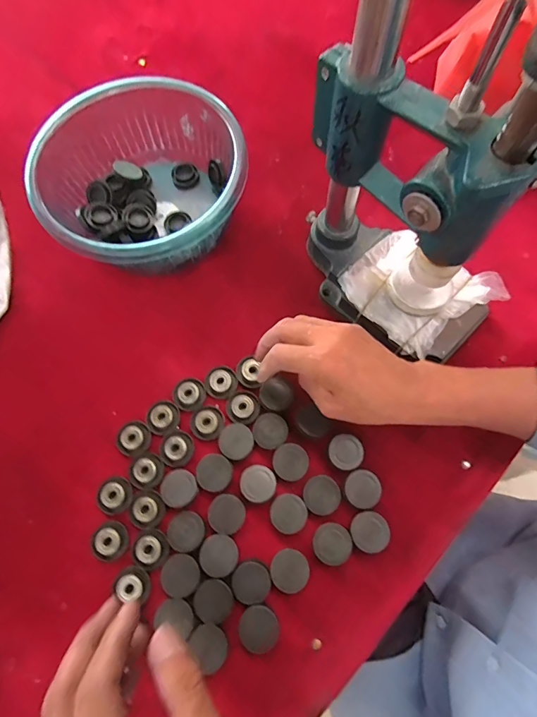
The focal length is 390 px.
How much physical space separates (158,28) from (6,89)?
22.9cm

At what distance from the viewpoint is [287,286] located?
17.35 inches

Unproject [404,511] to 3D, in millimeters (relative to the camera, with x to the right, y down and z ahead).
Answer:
(125, 141, 362)

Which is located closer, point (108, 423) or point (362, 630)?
point (362, 630)

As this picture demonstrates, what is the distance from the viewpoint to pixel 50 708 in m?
0.20

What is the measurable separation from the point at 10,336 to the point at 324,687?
440 millimetres

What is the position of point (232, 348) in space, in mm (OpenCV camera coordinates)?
(-38, -10, 414)

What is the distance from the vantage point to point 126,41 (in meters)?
0.56

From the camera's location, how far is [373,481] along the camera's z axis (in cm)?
35.4

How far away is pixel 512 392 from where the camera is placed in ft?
1.03

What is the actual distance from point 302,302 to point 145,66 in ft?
1.40

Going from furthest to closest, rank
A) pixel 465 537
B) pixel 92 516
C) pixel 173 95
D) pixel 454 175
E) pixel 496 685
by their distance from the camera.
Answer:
pixel 465 537 → pixel 173 95 → pixel 92 516 → pixel 496 685 → pixel 454 175

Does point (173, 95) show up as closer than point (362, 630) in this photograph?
No

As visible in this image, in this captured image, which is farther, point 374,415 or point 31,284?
point 31,284

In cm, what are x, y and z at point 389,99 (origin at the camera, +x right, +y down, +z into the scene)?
(7.7, -16.4, 24.9)

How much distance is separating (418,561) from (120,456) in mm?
291

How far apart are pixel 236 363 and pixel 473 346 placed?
24.7cm

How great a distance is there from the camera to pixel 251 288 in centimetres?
44.0

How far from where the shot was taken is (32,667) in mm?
329

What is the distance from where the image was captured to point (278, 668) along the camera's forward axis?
321 mm

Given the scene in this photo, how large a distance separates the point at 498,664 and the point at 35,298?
0.54 m

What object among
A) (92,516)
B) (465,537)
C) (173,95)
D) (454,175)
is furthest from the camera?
(465,537)

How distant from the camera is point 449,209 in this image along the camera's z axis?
10.01 inches
